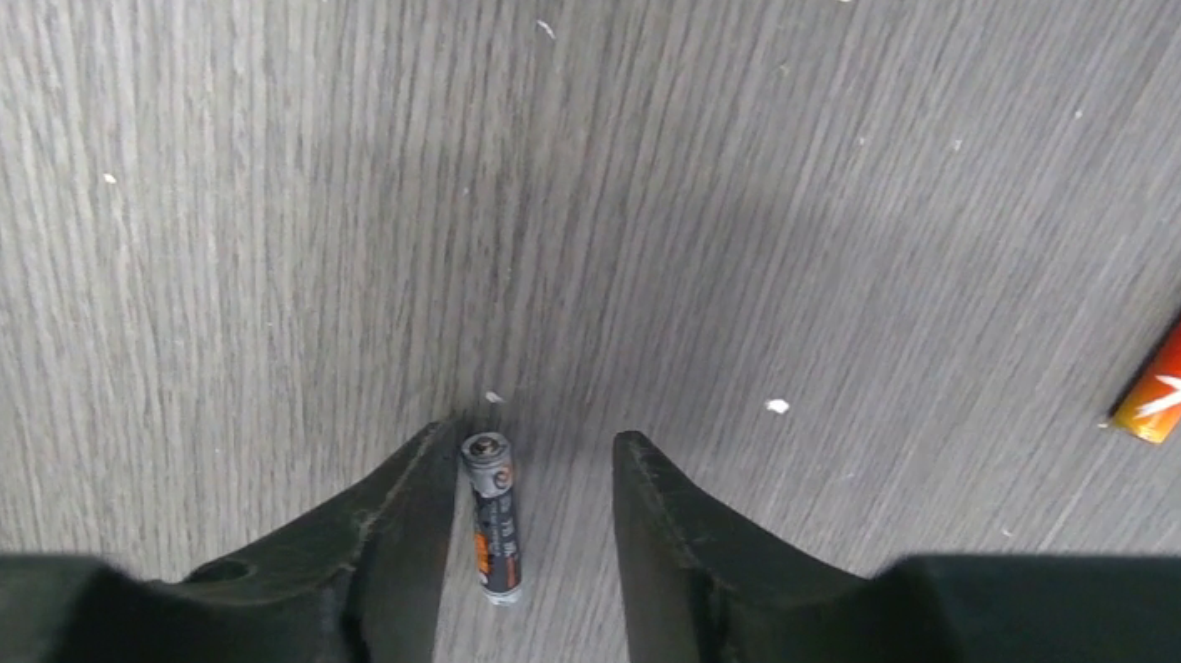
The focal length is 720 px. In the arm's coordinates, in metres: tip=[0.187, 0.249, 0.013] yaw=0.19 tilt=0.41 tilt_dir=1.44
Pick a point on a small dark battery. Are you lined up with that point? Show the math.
Small dark battery: pixel (485, 446)
Where the gripper would land: (528, 428)
Offset right in the picture: about -0.009 m
Offset up in the picture: about -0.002 m
Picture right, in the arm's axes = (cos(yaw), sin(yaw)) = (cos(0.19), sin(0.19)) = (0.982, 0.189)
Picture up, in the arm's axes = (-sin(yaw), cos(yaw)) = (-0.189, 0.982)
Move = offset right * picture right + offset up * picture up = -0.009 * (0.982, 0.189) + (-0.002) * (-0.189, 0.982) = (-0.008, -0.004) m
Goal = tip + move = (0.187, 0.249) + (-0.008, -0.004) = (0.179, 0.245) m
Length of the move = sqrt((-0.008)^2 + (-0.004)^2) = 0.009 m
Lined up (within 0.02 m)? 0.009 < 0.02, so yes
